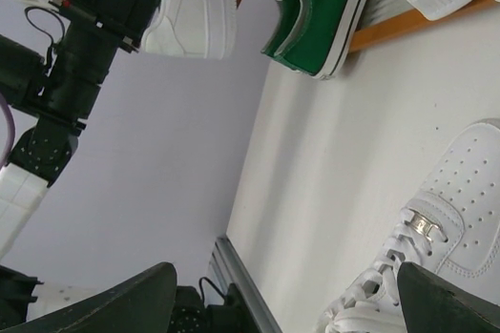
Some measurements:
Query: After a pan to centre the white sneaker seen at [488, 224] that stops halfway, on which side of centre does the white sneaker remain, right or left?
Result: right
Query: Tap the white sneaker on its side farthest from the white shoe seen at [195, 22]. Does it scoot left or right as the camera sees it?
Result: left
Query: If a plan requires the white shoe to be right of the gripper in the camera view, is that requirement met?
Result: no
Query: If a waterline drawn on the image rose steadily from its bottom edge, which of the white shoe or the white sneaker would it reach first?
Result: the white sneaker
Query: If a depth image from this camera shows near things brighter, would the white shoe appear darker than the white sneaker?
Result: yes
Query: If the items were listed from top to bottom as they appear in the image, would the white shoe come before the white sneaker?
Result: yes
